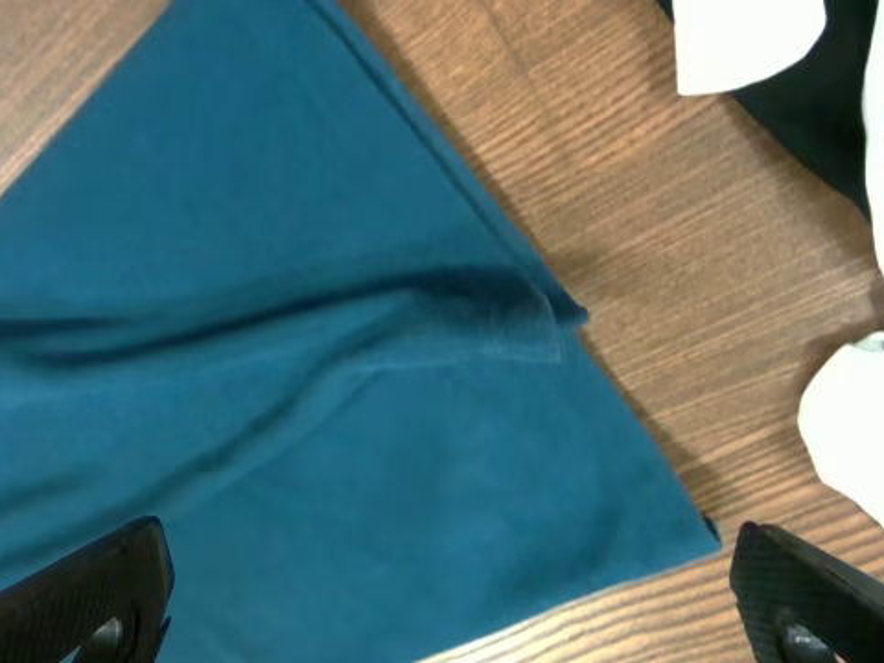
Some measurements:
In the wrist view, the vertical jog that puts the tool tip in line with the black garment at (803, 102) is fifty-eight millimetres up.
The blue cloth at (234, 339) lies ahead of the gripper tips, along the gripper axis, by one hundred seventy-three millimetres.
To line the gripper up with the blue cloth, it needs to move one hundred five millimetres left.
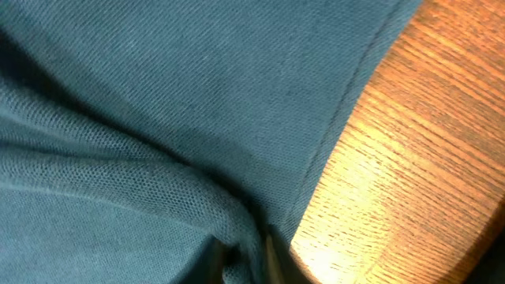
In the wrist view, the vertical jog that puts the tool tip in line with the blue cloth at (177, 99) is forty-seven millimetres up.
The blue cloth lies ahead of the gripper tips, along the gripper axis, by seventeen millimetres.
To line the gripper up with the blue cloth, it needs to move twenty-six millimetres left.
